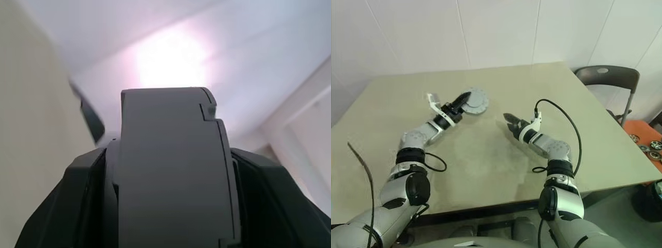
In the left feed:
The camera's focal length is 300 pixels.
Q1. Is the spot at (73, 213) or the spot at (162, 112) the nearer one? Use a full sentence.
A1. When the spot at (73, 213) and the spot at (162, 112) are compared by distance to the camera, the closer is the spot at (73, 213).

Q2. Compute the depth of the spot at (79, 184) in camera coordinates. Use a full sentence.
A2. In camera coordinates, the spot at (79, 184) has a depth of 7.0 centimetres.

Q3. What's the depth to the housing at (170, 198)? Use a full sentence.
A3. From the look of it, the housing at (170, 198) is 7.1 centimetres from the camera.

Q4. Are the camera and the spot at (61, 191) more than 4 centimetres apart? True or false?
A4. True

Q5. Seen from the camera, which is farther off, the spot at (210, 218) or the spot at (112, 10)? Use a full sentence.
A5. Of the two, the spot at (210, 218) and the spot at (112, 10), the farther is the spot at (112, 10).

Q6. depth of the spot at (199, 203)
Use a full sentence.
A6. From where the picture was taken, the spot at (199, 203) is about 7.1 centimetres away.

